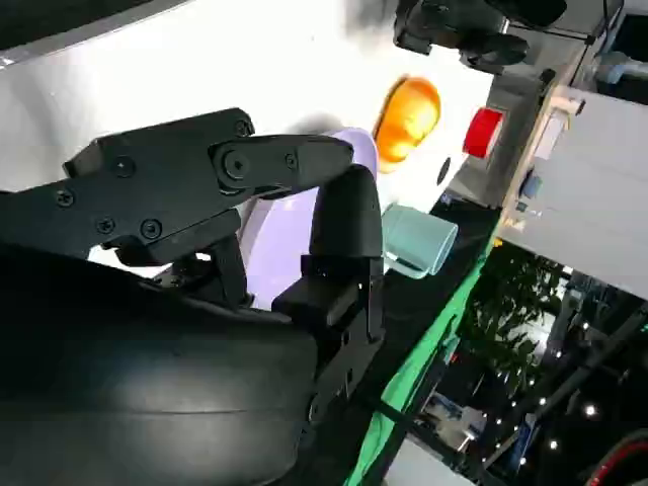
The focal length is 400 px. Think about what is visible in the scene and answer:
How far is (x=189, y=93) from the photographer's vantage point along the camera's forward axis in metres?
0.211

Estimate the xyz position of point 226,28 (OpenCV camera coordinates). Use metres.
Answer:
(-0.053, -0.118, 0.213)

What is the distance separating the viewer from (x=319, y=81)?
11.72 inches

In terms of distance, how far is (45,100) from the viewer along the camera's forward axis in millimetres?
157

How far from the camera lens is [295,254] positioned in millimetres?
381

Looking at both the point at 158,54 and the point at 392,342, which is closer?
the point at 158,54

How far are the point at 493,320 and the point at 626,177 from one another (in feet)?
7.666

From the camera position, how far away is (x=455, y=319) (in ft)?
4.082

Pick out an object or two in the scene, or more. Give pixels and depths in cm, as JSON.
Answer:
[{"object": "mug", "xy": [420, 237], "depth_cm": 53.6}, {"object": "plate", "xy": [288, 217], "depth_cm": 34.5}]

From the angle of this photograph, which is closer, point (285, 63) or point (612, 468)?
point (285, 63)

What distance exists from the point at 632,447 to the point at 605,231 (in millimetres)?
3350

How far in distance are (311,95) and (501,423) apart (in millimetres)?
4668

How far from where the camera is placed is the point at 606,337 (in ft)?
14.367

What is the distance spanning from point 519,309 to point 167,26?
4.424m

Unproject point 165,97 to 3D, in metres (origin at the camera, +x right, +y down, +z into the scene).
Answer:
(-0.081, -0.076, 0.200)

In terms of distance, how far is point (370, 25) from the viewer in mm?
324

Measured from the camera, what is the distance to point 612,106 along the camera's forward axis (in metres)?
1.773

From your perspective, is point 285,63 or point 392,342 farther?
point 392,342
